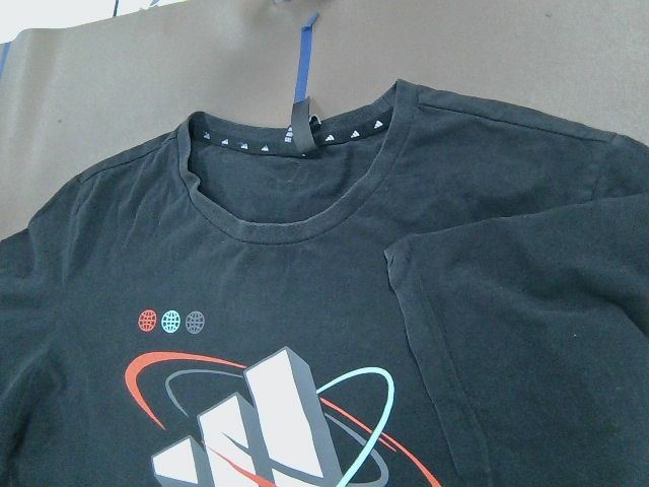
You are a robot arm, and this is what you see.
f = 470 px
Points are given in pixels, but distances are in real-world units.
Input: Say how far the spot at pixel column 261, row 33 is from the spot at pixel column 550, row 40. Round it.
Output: I get 24 centimetres.
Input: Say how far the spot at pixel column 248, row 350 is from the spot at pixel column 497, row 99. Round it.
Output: I get 25 centimetres.
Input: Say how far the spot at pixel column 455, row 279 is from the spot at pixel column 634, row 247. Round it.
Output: I get 10 centimetres.
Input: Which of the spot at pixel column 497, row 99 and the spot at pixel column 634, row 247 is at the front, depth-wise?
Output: It looks like the spot at pixel column 634, row 247 is nearer.
